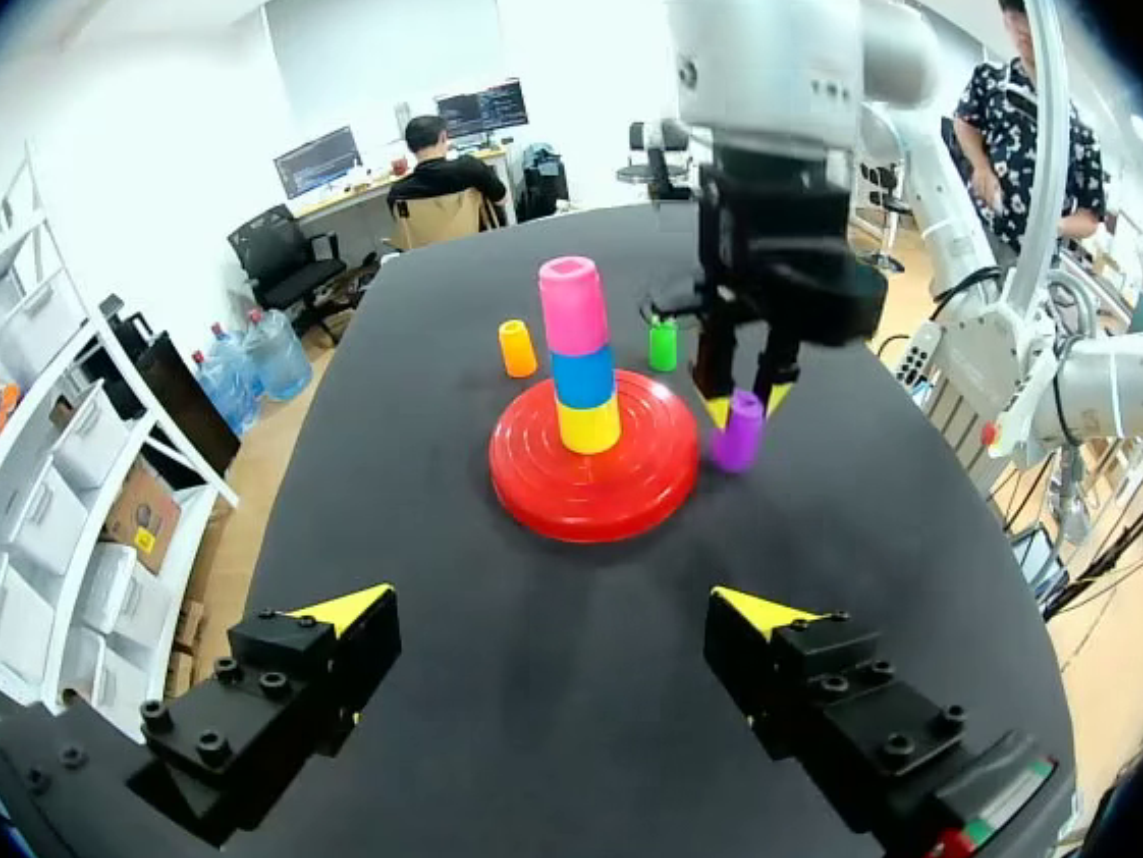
Q1. Looking from the small purple plastic cylinder at pixel 736,447 in the image, is the pink cylinder at pixel 573,300 up or down?
A1. Up

Q2. Does the pink cylinder at pixel 573,300 measure more than 2.5 centimeters in width? Reply YES or NO.
A2. YES

Q3. Measured from the camera, is the green cylinder at pixel 663,337 farther or closer than the pink cylinder at pixel 573,300?
A3. Farther

